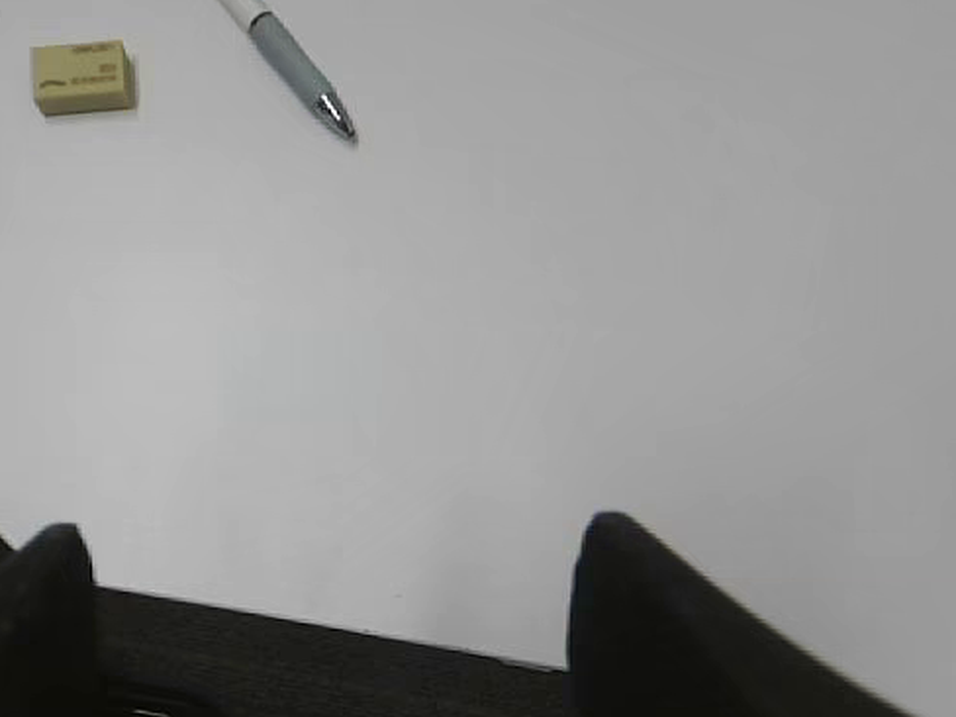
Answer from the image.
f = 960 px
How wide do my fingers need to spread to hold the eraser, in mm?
23 mm
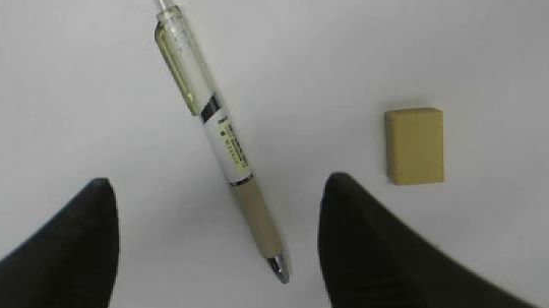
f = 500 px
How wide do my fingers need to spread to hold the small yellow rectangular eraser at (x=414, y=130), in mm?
22 mm
